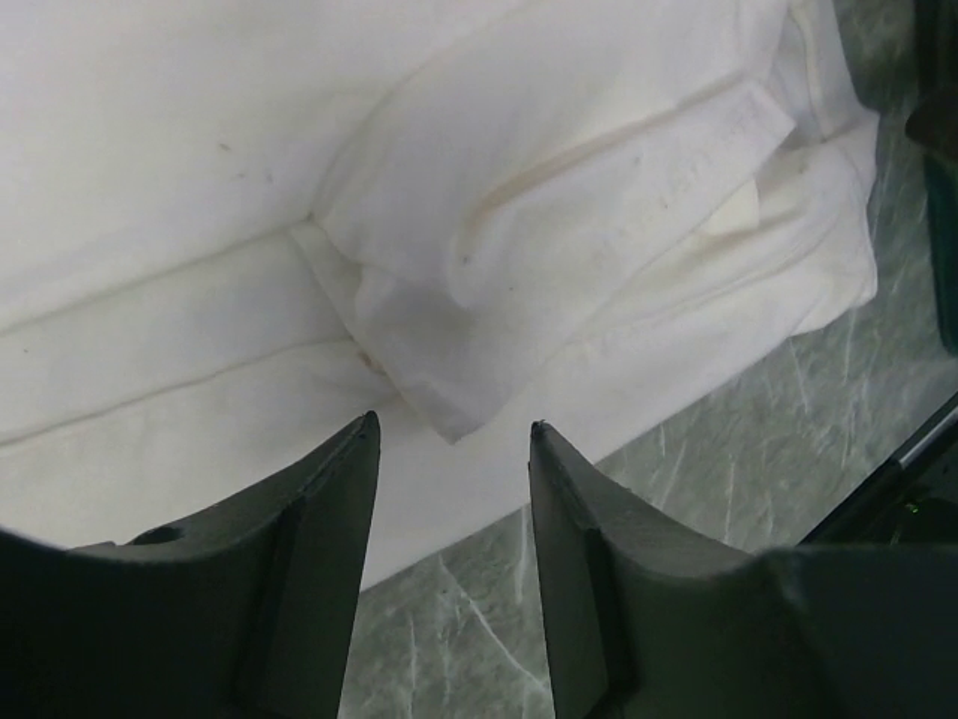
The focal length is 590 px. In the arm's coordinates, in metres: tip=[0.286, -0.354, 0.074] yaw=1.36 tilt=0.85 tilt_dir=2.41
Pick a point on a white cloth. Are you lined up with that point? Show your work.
White cloth: at (584, 205)
Going straight down, the gripper lands at: (376, 388)
Offset right in the picture ≈ 0.068 m
Offset up in the picture ≈ 0.062 m
Picture right, in the arm's axes = (cos(yaw), sin(yaw)) = (cos(1.36), sin(1.36)) = (0.209, 0.978)
Picture up, in the arm's axes = (-sin(yaw), cos(yaw)) = (-0.978, 0.209)
Move = offset right * picture right + offset up * picture up = 0.068 * (0.209, 0.978) + 0.062 * (-0.978, 0.209) = (-0.046, 0.079) m
Target = tip + move = (0.286, -0.354) + (-0.046, 0.079) = (0.240, -0.275) m
Distance to move = sqrt((-0.046)^2 + 0.079^2) = 0.091 m
Lined up (within 0.02 m)? 0.091 >= 0.02, so no
